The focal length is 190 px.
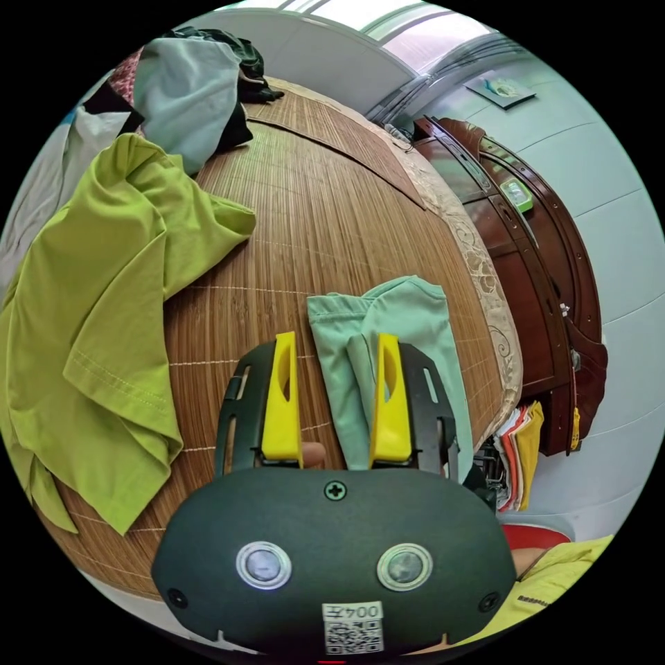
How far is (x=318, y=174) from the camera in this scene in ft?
1.75

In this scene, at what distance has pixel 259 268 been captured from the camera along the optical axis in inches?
13.65

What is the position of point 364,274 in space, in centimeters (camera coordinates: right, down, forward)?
(7.5, -17.2, 50.6)

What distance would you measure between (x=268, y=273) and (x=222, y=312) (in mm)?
119

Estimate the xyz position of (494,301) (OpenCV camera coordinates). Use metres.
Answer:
(1.199, -0.280, 1.173)

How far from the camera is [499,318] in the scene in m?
1.15

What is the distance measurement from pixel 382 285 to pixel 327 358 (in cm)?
26.4

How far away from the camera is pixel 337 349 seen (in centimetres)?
35.8

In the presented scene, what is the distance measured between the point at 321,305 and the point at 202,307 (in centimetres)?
21.4

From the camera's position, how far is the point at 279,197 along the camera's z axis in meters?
0.42

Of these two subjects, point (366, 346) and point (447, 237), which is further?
point (447, 237)

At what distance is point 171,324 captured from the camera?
0.24 m

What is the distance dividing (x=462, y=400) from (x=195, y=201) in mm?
915

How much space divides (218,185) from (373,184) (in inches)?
27.63

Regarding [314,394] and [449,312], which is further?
[449,312]

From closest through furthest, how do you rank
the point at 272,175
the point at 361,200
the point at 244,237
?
the point at 244,237, the point at 272,175, the point at 361,200

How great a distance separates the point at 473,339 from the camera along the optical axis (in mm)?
879

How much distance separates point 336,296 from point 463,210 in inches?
75.13

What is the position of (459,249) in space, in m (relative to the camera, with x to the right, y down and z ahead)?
(0.950, -0.688, 1.240)

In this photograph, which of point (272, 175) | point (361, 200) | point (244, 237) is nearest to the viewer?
point (244, 237)

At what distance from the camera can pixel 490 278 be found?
1.21m

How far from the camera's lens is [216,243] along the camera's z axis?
27.6 centimetres
